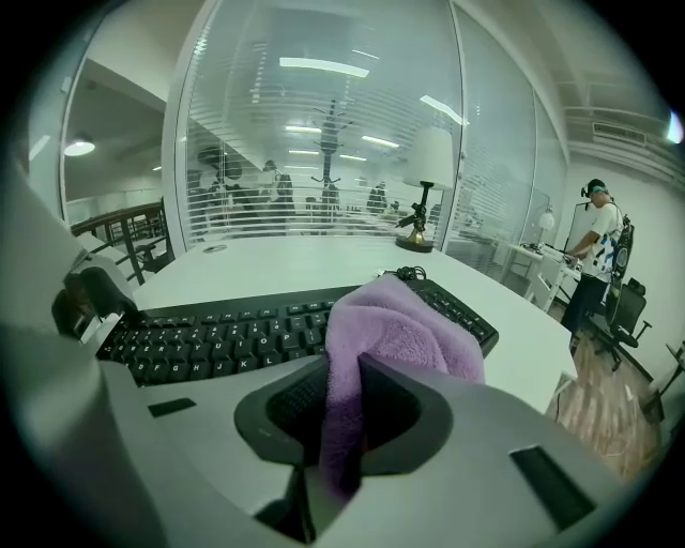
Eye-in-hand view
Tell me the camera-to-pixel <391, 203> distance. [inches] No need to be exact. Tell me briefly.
Somewhere near 23 in.
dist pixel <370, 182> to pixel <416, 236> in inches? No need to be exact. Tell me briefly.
Around 10 in.
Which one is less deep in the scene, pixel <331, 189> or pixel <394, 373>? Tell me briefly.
That's pixel <394, 373>.
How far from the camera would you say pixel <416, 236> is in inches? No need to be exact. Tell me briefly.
Estimated at 20 in.
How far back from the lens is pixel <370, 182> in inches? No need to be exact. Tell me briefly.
That's 21 in.
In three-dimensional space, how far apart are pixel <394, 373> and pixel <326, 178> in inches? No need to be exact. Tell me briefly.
22 in or so.
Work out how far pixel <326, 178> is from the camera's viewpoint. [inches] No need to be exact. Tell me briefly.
Pixel <326, 178> sits about 19 in away.
